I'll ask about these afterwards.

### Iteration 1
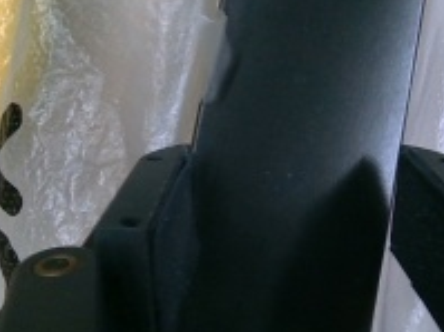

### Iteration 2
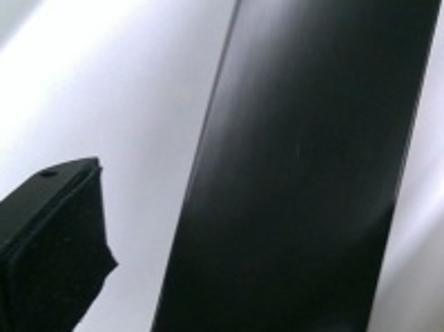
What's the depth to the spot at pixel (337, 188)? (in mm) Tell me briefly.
Somewhere near 108 mm.

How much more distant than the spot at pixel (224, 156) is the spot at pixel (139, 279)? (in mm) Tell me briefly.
59 mm farther.

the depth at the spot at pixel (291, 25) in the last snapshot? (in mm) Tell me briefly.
Roughly 112 mm.

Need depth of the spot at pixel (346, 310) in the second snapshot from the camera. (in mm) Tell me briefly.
About 105 mm.

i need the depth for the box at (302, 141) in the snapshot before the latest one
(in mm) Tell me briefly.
Roughly 99 mm.

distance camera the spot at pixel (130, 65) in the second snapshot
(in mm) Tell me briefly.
Maybe 179 mm.

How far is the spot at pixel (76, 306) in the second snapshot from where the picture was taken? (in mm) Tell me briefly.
Estimated at 90 mm.

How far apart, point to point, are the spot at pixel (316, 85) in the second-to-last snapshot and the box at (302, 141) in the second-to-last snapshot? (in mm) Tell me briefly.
~12 mm

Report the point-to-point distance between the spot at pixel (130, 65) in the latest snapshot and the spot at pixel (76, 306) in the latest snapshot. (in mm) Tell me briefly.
approx 109 mm

